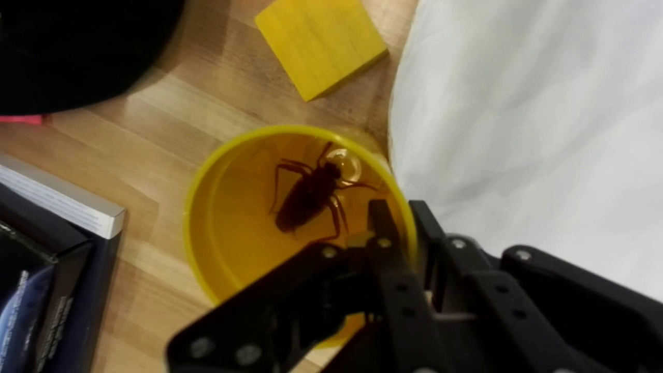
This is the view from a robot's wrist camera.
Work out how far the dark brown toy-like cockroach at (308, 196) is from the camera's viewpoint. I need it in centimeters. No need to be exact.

~22 centimeters

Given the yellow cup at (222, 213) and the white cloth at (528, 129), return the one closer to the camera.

the yellow cup

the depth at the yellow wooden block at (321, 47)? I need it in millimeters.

~191 millimeters

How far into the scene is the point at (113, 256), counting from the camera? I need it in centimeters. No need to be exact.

~31 centimeters

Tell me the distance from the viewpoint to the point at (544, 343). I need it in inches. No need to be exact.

~3 inches

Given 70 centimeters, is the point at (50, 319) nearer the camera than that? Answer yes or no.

yes

